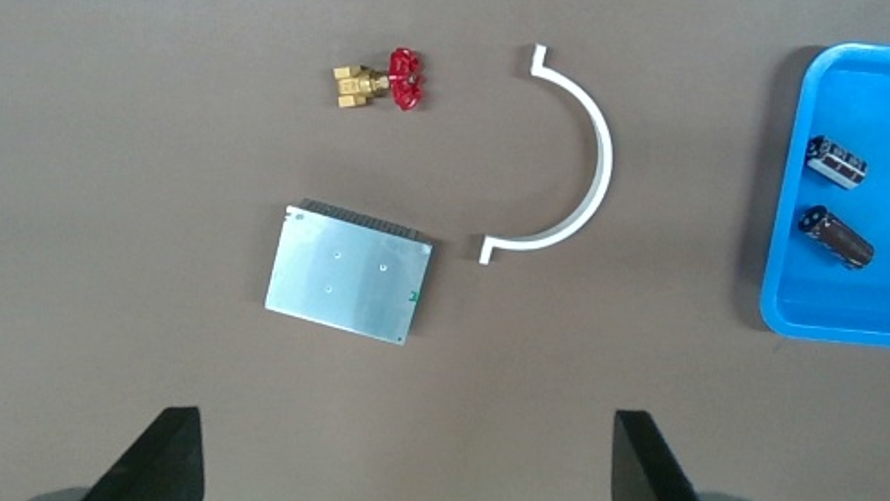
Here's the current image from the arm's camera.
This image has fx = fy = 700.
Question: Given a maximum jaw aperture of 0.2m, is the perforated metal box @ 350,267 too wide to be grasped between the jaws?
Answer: no

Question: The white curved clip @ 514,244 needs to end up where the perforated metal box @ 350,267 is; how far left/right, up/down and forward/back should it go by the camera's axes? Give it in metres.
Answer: 0.144m to the left, 0.020m down and 0.005m back

